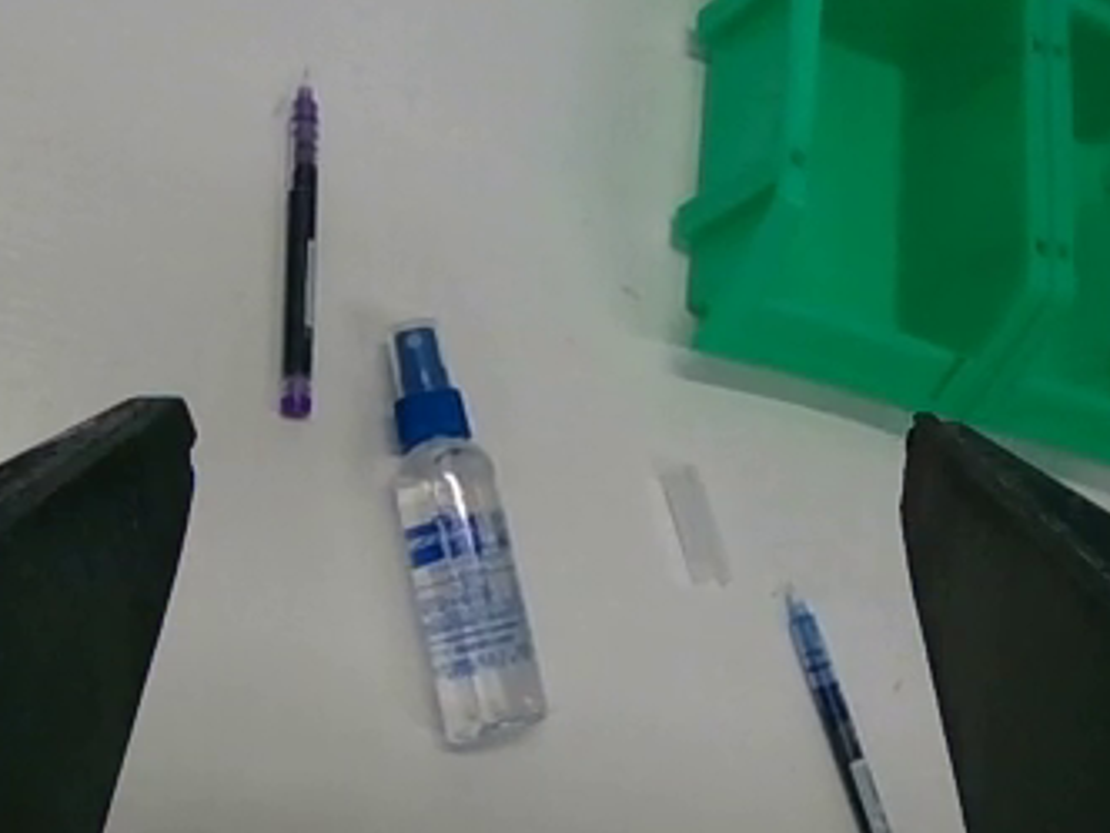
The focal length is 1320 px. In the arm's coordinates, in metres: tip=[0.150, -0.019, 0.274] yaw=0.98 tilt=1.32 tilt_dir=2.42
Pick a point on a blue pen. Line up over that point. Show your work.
Blue pen: at (804, 627)
Where the gripper would land: (117, 680)
Gap right in the picture ≈ 0.235 m
Gap up in the picture ≈ 0.034 m
Picture right, in the arm's axes = (cos(yaw), sin(yaw)) = (cos(0.98), sin(0.98)) = (0.557, 0.830)
Picture up, in the arm's axes = (-sin(yaw), cos(yaw)) = (-0.830, 0.557)
Move = gap right · picture right + gap up · picture up = 0.235 · (0.557, 0.830) + 0.034 · (-0.830, 0.557) = (0.103, 0.214) m
Goal = tip + move = (0.150, -0.019) + (0.103, 0.214) = (0.253, 0.195) m
Distance to move = √(0.103² + 0.214²) = 0.237 m
Lined up to begin with (within 0.02 m)? 0.237 ≥ 0.02, so no
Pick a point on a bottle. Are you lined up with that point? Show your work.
Bottle: at (469, 603)
Where the gripper would land: (117, 680)
Gap right in the picture ≈ 0.096 m
Gap up in the picture ≈ 0.027 m
Picture right, in the arm's axes = (cos(yaw), sin(yaw)) = (cos(0.98), sin(0.98)) = (0.557, 0.830)
Picture up, in the arm's axes = (-sin(yaw), cos(yaw)) = (-0.830, 0.557)
Move = gap right · picture right + gap up · picture up = 0.096 · (0.557, 0.830) + 0.027 · (-0.830, 0.557) = (0.031, 0.095) m
Goal = tip + move = (0.150, -0.019) + (0.031, 0.095) = (0.181, 0.076) m
Distance to move = √(0.031² + 0.095²) = 0.100 m
Lined up (within 0.02 m)? 0.100 ≥ 0.02, so no
